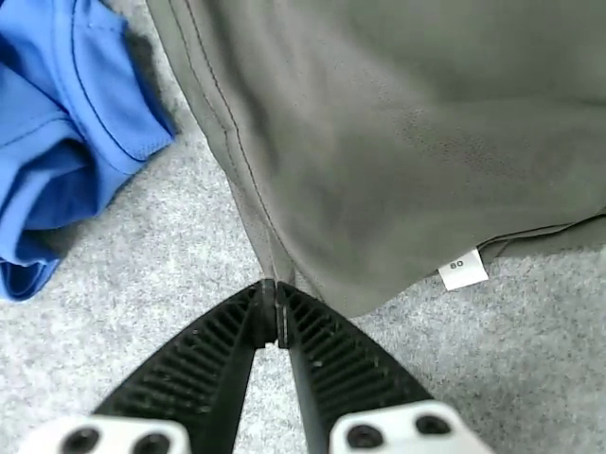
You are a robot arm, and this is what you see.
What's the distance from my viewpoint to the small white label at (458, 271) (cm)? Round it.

17 cm

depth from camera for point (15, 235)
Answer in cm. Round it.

13 cm

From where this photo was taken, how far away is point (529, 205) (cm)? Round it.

16 cm

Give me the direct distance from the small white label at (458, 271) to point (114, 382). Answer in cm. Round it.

15 cm

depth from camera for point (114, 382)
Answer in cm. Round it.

19 cm

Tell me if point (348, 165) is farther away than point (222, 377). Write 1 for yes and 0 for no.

1

